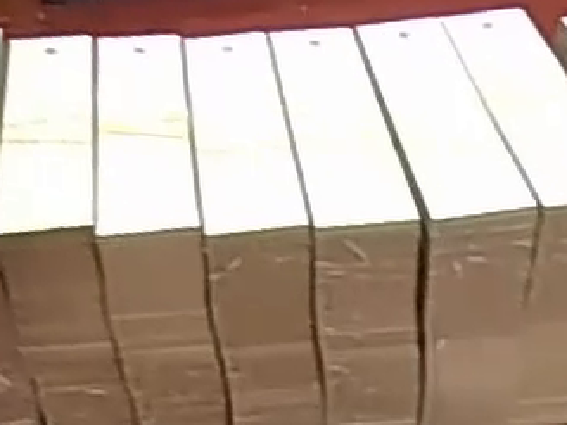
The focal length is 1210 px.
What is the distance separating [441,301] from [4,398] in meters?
0.16

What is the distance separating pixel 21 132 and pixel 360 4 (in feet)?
1.13

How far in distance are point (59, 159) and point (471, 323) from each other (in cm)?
14.6

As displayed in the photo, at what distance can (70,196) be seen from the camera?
0.38 metres

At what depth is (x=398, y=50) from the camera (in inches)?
17.91

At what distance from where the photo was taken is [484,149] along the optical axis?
1.317 ft

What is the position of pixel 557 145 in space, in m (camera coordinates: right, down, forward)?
(0.089, -0.022, 0.402)

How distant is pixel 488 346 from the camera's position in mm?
408

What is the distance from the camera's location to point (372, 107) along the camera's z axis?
1.394ft

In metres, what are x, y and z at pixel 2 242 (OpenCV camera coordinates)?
(-0.089, 0.010, 0.377)

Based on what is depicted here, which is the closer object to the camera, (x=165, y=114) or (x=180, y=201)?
(x=180, y=201)

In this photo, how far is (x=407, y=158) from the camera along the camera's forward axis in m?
0.40

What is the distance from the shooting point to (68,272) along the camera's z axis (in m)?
0.39

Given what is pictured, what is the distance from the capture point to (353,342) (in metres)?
0.40

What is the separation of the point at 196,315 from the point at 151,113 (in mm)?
78

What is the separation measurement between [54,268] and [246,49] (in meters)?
0.13

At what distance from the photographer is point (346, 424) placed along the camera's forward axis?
1.403ft

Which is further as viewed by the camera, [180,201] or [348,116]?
[348,116]

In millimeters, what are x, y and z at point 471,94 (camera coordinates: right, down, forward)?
(65, -41, 429)

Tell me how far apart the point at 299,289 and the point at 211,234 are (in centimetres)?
3.6
